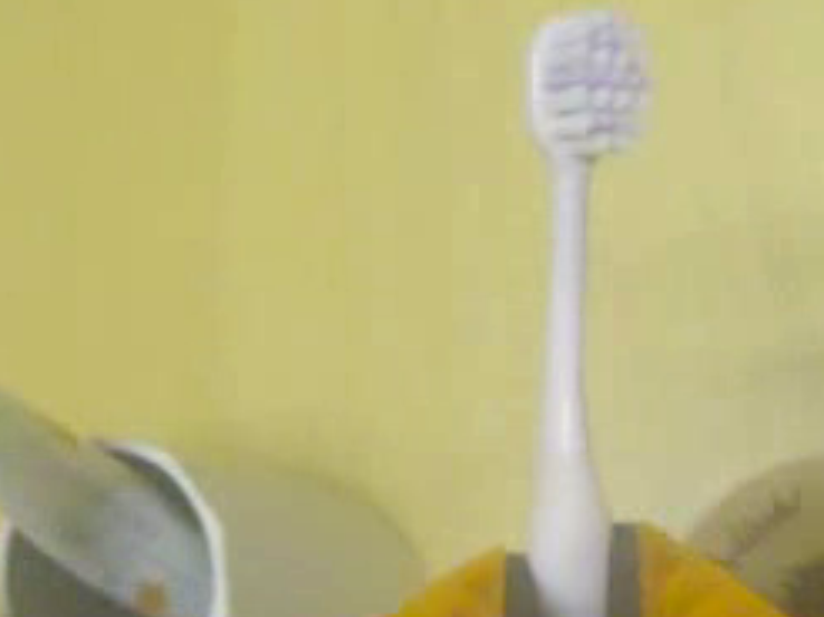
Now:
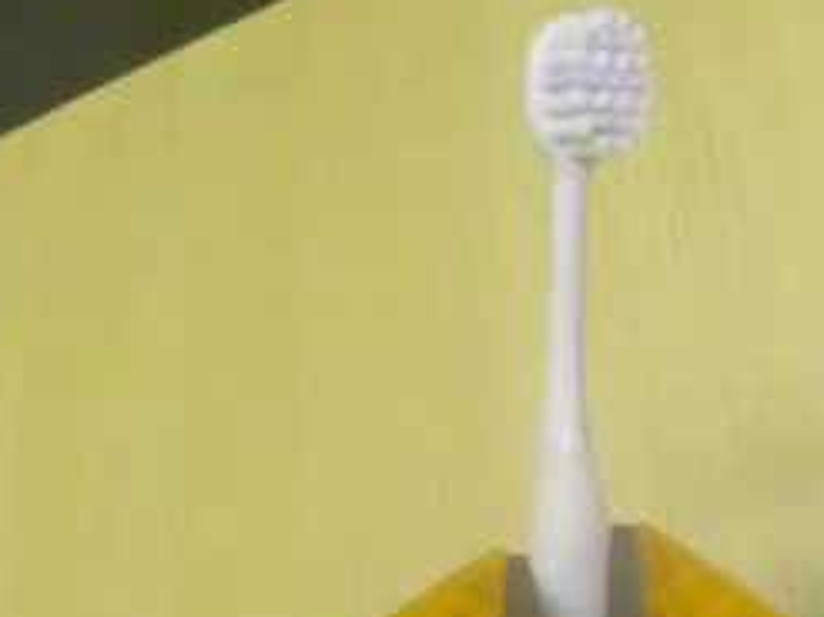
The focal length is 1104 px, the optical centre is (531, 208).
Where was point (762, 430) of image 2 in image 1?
[404, 205]
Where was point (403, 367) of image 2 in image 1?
[152, 147]
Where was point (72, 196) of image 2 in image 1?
out of view
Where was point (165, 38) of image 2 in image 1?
out of view
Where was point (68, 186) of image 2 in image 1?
out of view
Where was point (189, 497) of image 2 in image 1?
out of view
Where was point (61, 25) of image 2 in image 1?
out of view
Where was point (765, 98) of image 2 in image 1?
out of view
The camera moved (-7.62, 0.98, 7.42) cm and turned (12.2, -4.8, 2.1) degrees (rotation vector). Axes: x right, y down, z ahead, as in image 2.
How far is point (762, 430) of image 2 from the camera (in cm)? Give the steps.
Match in image 1: (404, 205)
Lens distortion: too large to triangulate
Depth ≈ 30.4 cm
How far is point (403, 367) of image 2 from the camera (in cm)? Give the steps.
Match in image 1: (152, 147)
Lens distortion: too large to triangulate
Depth ≈ 37.7 cm
